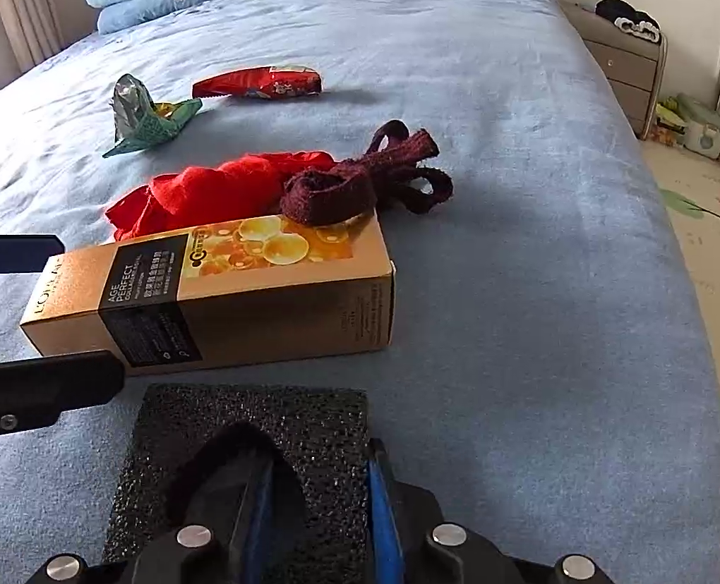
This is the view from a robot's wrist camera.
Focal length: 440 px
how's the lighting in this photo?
bright, like daylight

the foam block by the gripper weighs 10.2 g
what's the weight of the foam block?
the foam block weighs 10.2 g.

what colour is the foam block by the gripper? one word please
black

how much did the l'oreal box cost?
i can't tell the price of the box from the photo.

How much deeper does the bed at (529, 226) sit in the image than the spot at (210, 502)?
Roughly 11.5cm.

